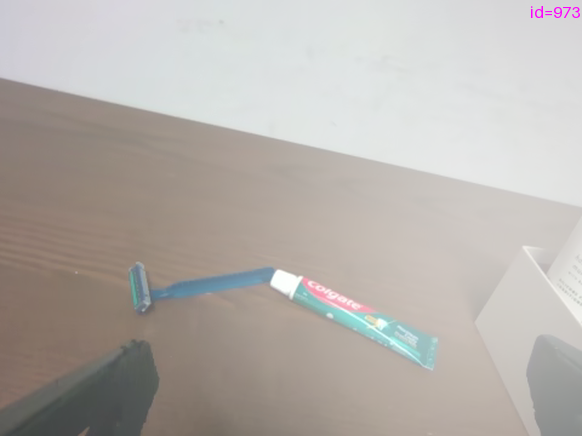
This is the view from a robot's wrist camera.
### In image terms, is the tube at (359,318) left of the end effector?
Nope

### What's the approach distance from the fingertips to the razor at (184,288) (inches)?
Roughly 7.4 in ahead of the tips.

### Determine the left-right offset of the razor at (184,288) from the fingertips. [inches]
4.7 in to the left or so.

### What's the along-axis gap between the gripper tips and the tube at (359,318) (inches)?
Something like 7.0 in.

